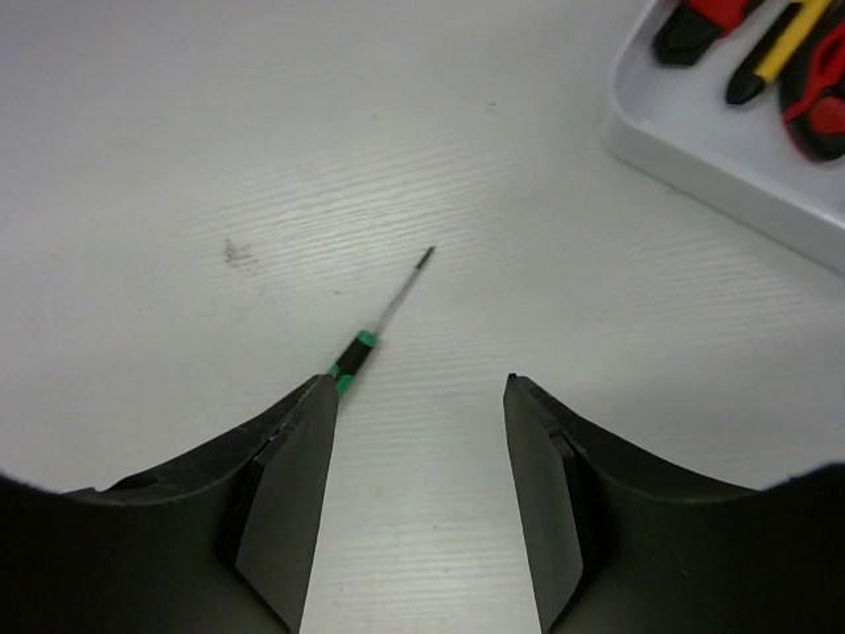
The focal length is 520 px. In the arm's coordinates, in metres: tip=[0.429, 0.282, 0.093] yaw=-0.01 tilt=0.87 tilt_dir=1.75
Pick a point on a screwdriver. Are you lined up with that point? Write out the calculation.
Screwdriver: at (354, 355)
Where the gripper would land, going straight down: (463, 359)
Offset right in the picture ≈ -0.048 m
Offset up in the picture ≈ 0.002 m
Picture right, in the arm's axes = (cos(yaw), sin(yaw)) = (cos(-0.01), sin(-0.01)) = (1.000, -0.010)
Picture up, in the arm's axes = (-sin(yaw), cos(yaw)) = (0.010, 1.000)
Move = offset right × picture right + offset up × picture up = -0.048 × (1.000, -0.010) + 0.002 × (0.010, 1.000) = (-0.048, 0.002) m
Goal = tip + move = (0.429, 0.282) + (-0.048, 0.002) = (0.381, 0.284) m
Length of the move = √((-0.048)² + 0.002²) = 0.048 m
Lined up (within 0.02 m)? 0.048 ≥ 0.02, so no
